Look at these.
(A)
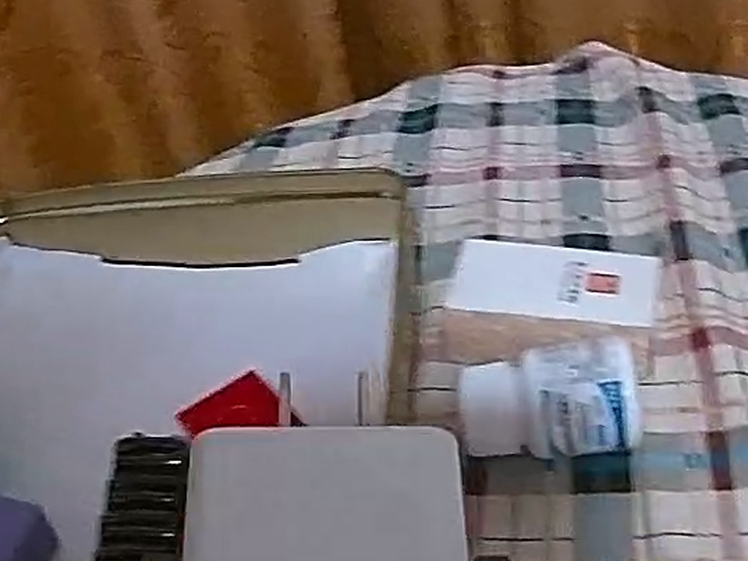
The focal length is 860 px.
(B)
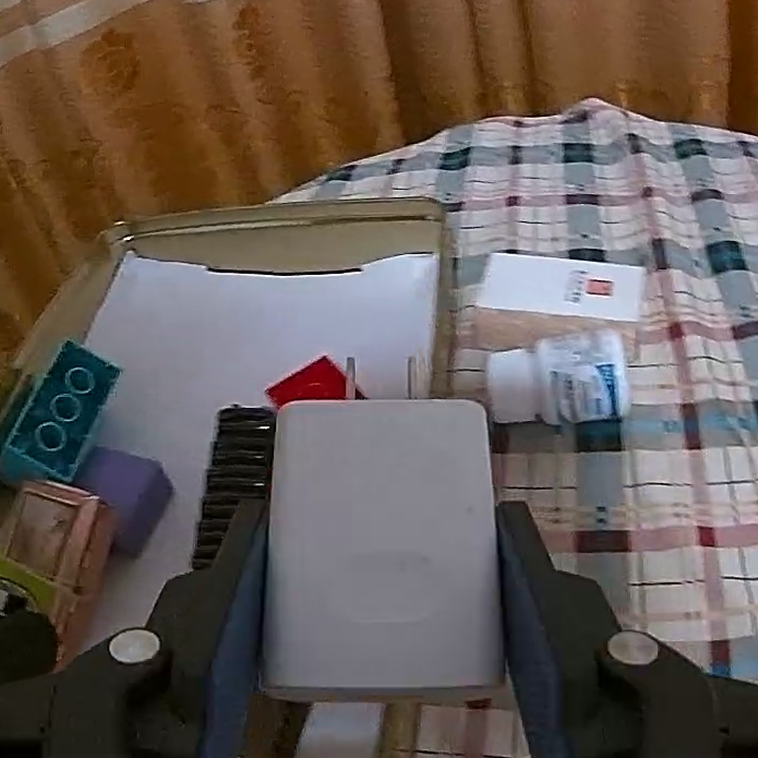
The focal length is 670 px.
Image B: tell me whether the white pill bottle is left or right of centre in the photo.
Right

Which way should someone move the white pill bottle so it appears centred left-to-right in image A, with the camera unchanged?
Left

